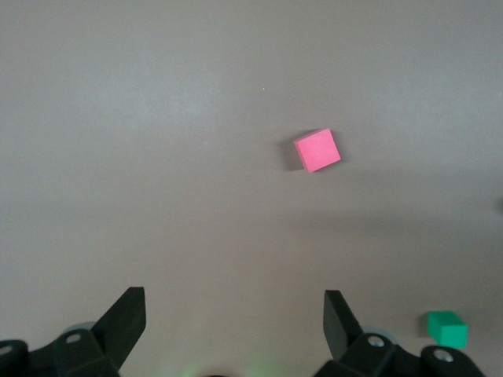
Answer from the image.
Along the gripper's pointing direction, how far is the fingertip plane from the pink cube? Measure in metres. 0.376 metres ahead.
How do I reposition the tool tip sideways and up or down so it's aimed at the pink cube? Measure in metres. 0.119 metres right and 0.102 metres up should do it.
